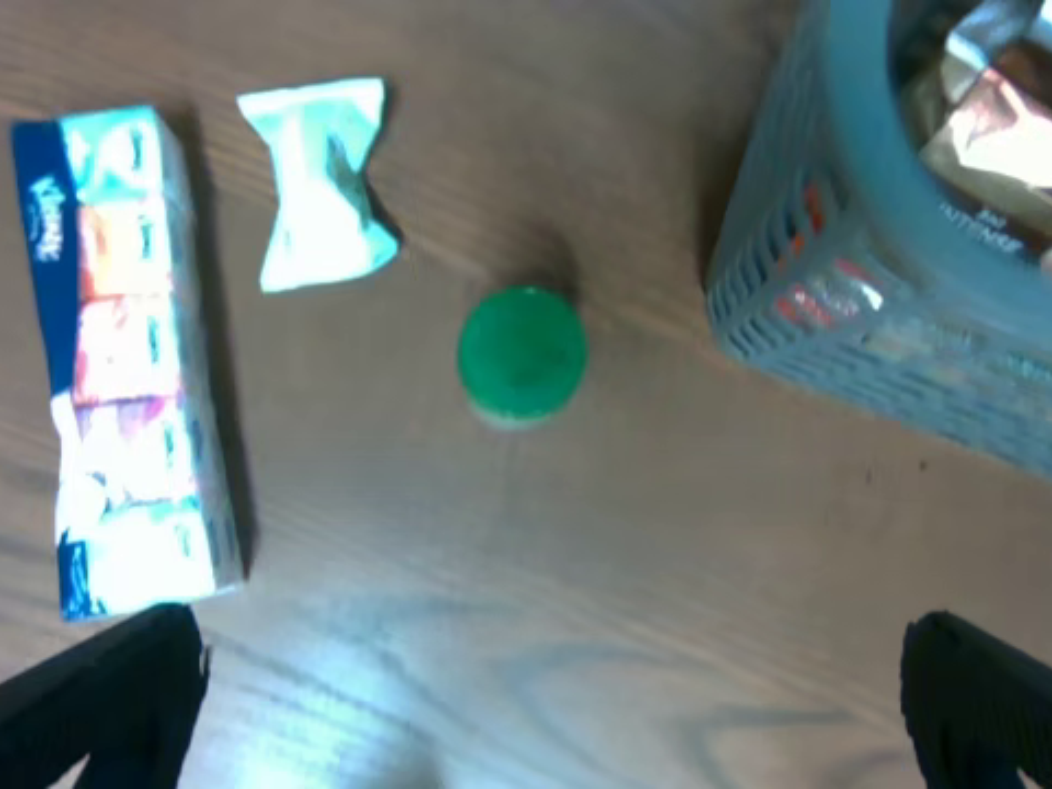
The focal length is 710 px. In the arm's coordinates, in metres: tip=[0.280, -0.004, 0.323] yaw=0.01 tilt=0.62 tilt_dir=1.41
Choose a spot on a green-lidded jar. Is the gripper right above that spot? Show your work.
Green-lidded jar: at (522, 347)
Going straight down, the gripper lands at: (482, 537)
Offset right in the picture ≈ 0.015 m
Offset up in the picture ≈ 0.098 m
Picture right, in the arm's axes = (cos(yaw), sin(yaw)) = (cos(0.01), sin(0.01)) = (1.000, 0.010)
Picture up, in the arm's axes = (-sin(yaw), cos(yaw)) = (-0.010, 1.000)
Move = offset right × picture right + offset up × picture up = 0.015 × (1.000, 0.010) + 0.098 × (-0.010, 1.000) = (0.014, 0.098) m
Target = tip + move = (0.280, -0.004) + (0.014, 0.098) = (0.294, 0.094) m
Distance to move = √(0.014² + 0.098²) = 0.099 m
Lined up (within 0.02 m)? 0.099 ≥ 0.02, so no
